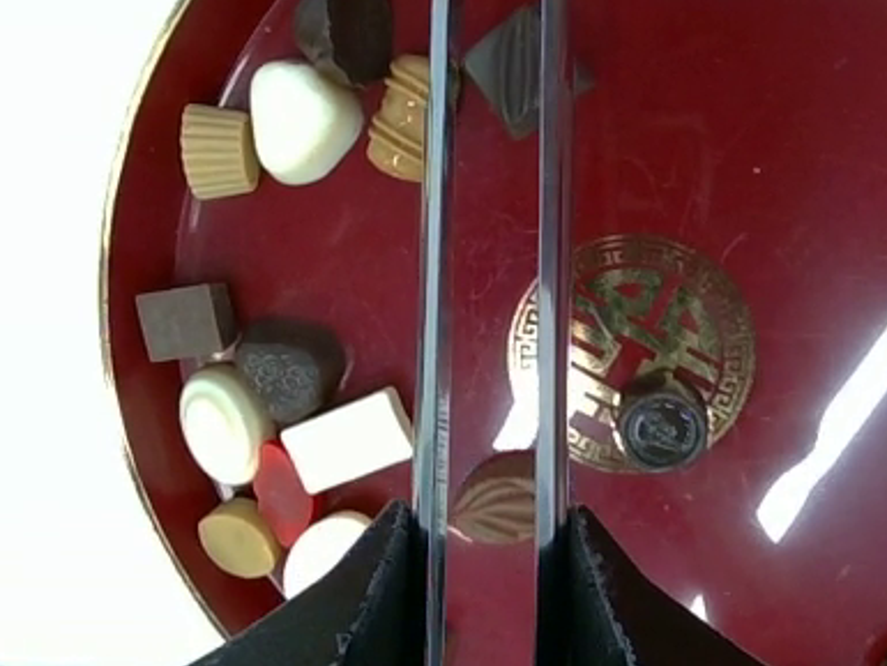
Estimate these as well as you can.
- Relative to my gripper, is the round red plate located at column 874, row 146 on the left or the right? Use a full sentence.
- For alignment with the round red plate, the direction of travel is right.
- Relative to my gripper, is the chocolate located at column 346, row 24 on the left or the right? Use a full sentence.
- For alignment with the chocolate located at column 346, row 24, the direction of travel is left.
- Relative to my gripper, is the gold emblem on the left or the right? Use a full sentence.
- For alignment with the gold emblem, the direction of travel is right.
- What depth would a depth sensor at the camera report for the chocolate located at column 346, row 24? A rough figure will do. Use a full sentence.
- The z-distance from the camera to the chocolate located at column 346, row 24 is 228 mm.
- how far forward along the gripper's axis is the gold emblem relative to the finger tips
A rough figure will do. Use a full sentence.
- The gold emblem lies ahead of the gripper tips, along the gripper axis, by 105 mm.
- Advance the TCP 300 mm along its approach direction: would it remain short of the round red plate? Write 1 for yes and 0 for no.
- 0
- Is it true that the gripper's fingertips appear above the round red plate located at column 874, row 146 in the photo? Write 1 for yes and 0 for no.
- 0.
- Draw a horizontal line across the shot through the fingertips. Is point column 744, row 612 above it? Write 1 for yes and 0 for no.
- 0.
